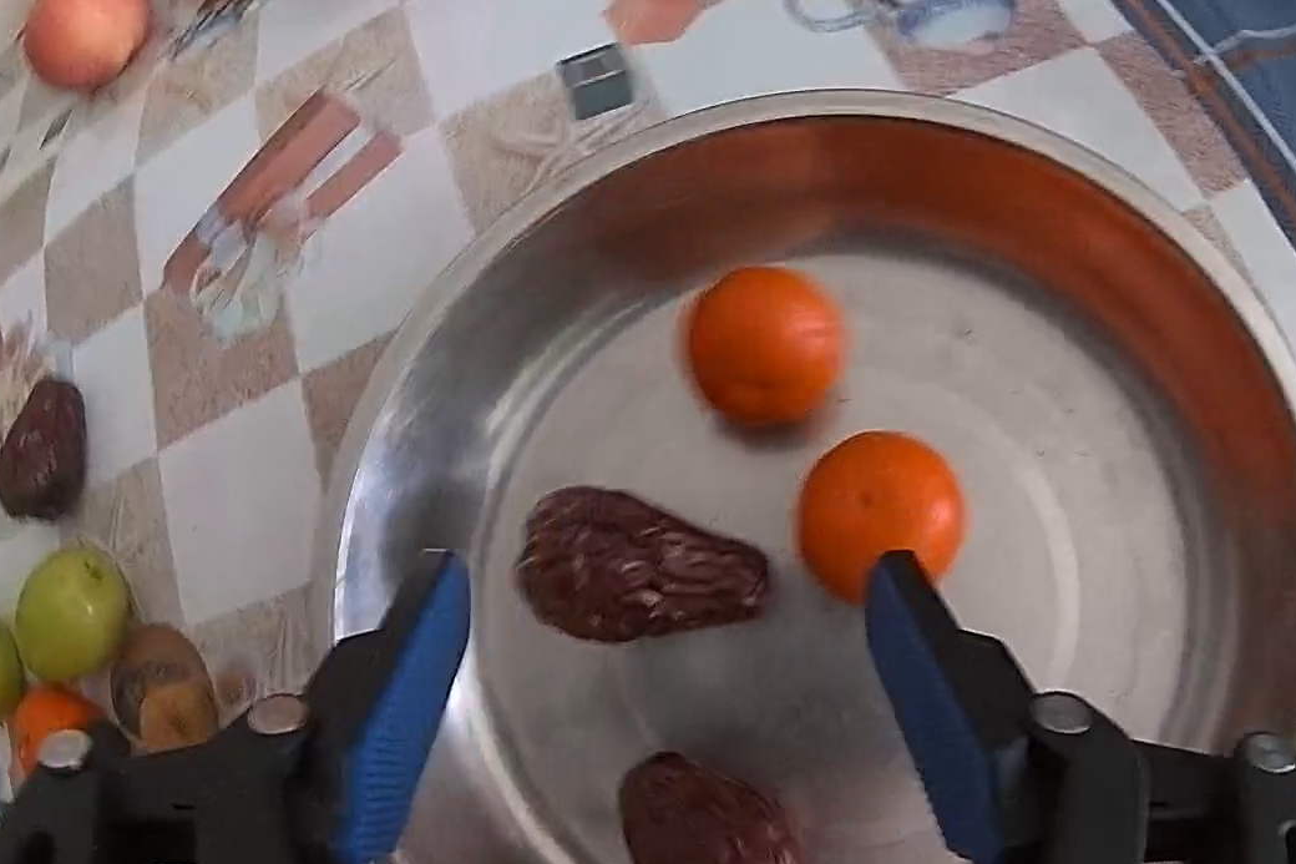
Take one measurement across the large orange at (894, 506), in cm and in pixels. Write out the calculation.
Real size ≈ 3.3 cm
Endpoints: (798, 536), (959, 487)
Apparent size = √((959 - 798)² + (536 - 487)²) = 168 px
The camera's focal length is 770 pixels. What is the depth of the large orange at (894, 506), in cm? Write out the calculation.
Depth = focal length · real size / apparent size = 770 · 3.3 / 168 = 15.1 cm
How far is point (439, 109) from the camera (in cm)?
22.2
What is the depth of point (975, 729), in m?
0.071
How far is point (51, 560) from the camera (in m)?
0.174
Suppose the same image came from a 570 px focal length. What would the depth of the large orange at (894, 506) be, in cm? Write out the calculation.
Depth = focal length · real size / apparent size = 570 · 3.3 / 168 = 11.2 cm
